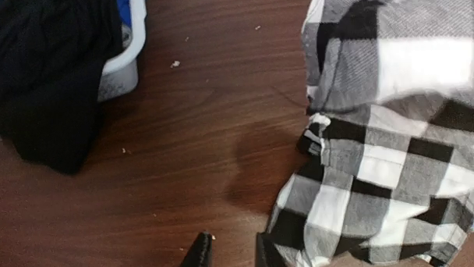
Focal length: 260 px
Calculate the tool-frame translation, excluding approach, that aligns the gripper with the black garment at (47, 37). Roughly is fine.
Needs 207 millimeters left and 61 millimeters up to point at the black garment at (47, 37).
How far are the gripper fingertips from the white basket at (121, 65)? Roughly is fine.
Around 211 millimeters to the white basket at (121, 65).
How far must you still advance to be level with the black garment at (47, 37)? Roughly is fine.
About 181 millimeters.
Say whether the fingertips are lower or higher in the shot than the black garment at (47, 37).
The fingertips are lower in the shot.
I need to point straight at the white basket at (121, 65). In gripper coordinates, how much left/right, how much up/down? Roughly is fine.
To line the gripper up with the white basket at (121, 65) in its own frame, it should move 113 millimeters left and 25 millimeters up.
